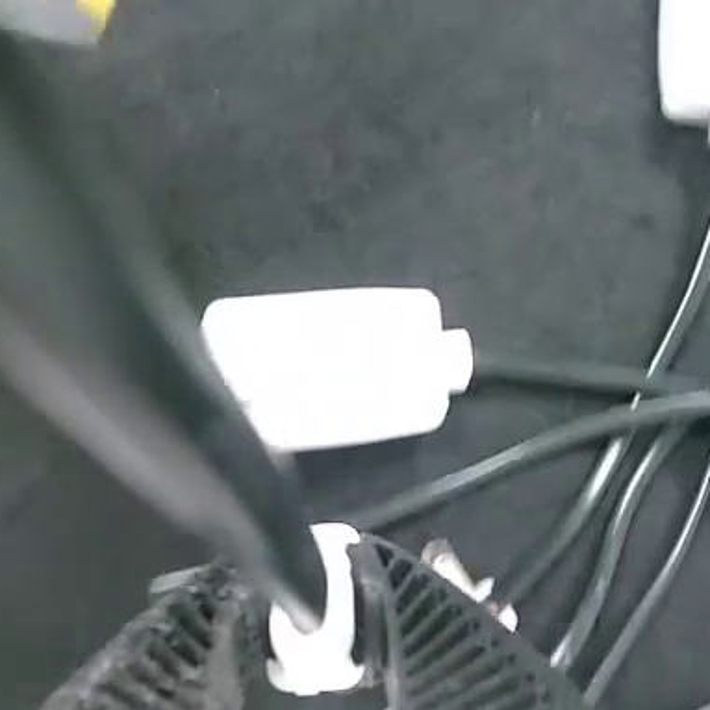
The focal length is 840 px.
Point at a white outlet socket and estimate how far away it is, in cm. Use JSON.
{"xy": [338, 366], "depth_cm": 17.3}
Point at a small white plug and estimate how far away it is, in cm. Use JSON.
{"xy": [314, 638], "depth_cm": 12.0}
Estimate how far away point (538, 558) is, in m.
0.195
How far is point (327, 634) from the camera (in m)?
0.121
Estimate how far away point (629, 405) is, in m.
0.201
